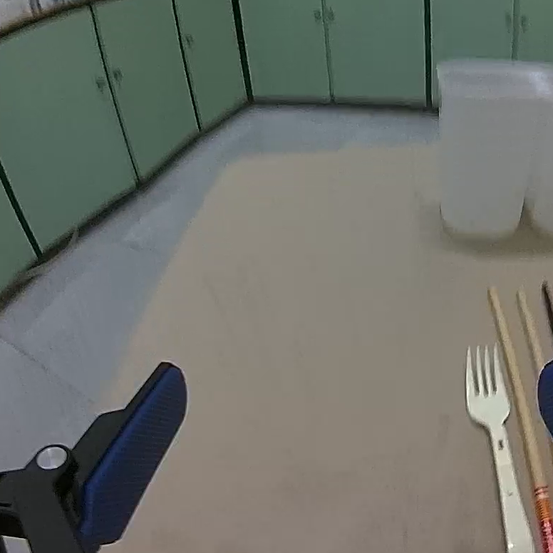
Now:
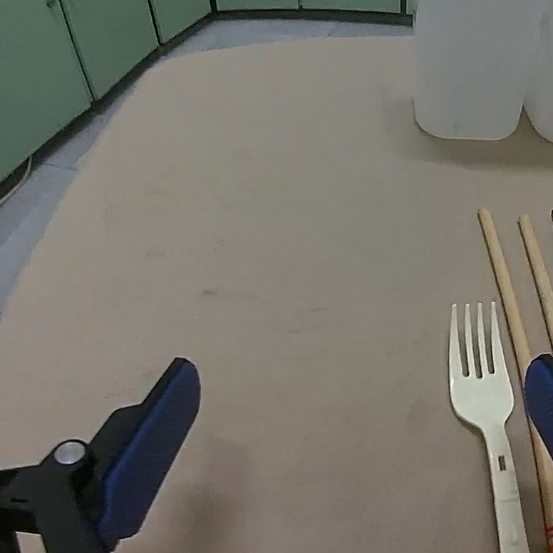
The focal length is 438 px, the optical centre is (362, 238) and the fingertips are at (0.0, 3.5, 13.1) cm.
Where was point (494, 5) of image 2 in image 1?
[498, 138]
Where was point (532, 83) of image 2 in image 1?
[529, 189]
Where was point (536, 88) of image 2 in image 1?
[533, 192]
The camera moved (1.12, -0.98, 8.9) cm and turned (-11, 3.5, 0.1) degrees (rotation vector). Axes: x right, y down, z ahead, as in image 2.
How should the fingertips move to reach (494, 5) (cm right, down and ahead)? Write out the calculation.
Same point in image 1: (498, 138)
Lens distortion: too large to triangulate
Depth ≈ 19.0 cm
Right of the camera ≈ 6.6 cm
Down from the camera ≈ -11.7 cm
From the fingertips = (right, down, depth) - fingertips = (6.6, -11.7, 19.0) - (0.0, 3.5, 13.1) = (6.6, -15.2, 5.9) cm
Is that point where the fingertips would close? no
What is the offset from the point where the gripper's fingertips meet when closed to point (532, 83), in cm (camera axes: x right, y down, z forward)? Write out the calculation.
Same point in image 1: (529, 189)
Lens distortion: too large to triangulate
Depth ≈ 24.0 cm
Right of the camera ≈ 10.4 cm
Down from the camera ≈ -9.4 cm
From the fingertips = (right, down, depth) - fingertips = (10.4, -9.4, 24.0) - (0.0, 3.5, 13.1) = (10.4, -12.9, 10.9) cm
Is that point where the fingertips would close? no
